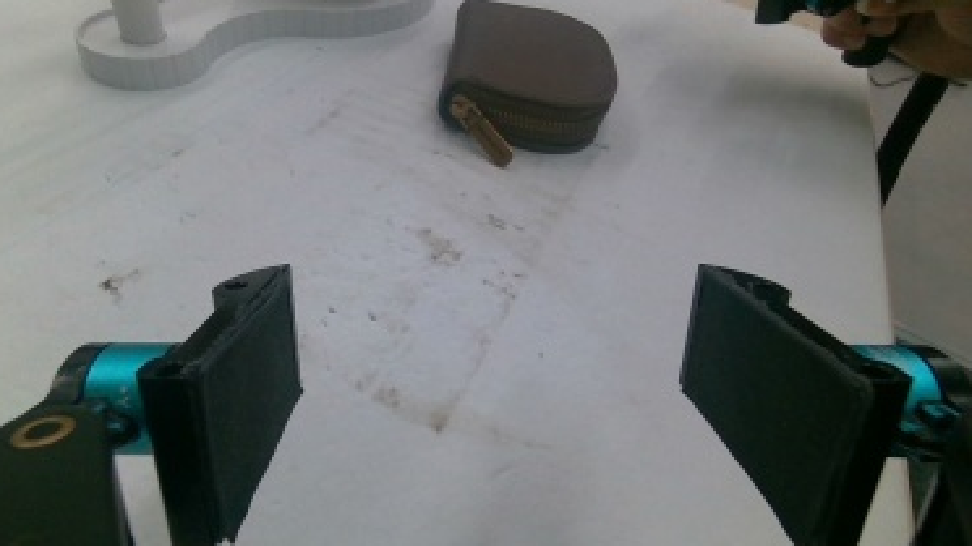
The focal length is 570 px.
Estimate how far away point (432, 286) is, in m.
0.210
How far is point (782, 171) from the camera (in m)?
0.304
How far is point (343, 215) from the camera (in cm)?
22.8
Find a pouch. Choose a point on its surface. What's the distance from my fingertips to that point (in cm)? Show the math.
Where the fingertips would meet: at (490, 332), depth ≈ 11.4 cm
Pouch: at (531, 77), depth ≈ 27.3 cm
Ahead = object depth − fingertip depth = 27.3 − 11.4 = 15.9 cm
Right of the fingertips ≈ 3.4 cm
Down from the fingertips ≈ -11.3 cm
Total distance = √(ahead² + right² + down²) = √(15.9² + 3.4² + (-11.3)²) = 19.8 cm
